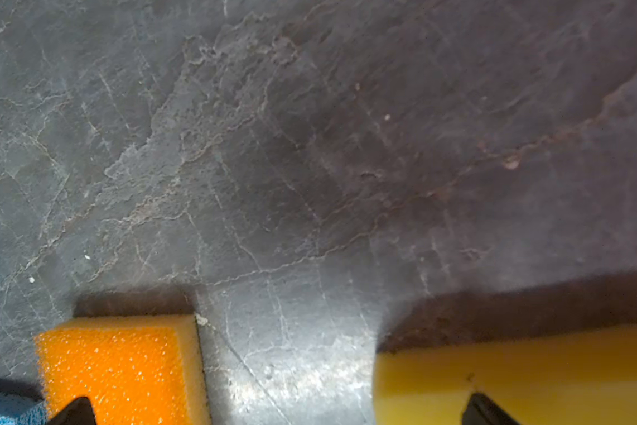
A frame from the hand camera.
Is the orange sponge at (133, 403) to the right of the robot's fingers?
Options: No | Yes

No

if the yellow sponge at (602, 403) stays where it is, does the gripper have to go left to line up with it?
Options: No | Yes

No

hey, quick one: if someone slid the yellow sponge at (602, 403) over to the orange sponge at (133, 403), would it be getting closer to the camera or farther from it?
Options: closer | farther

farther

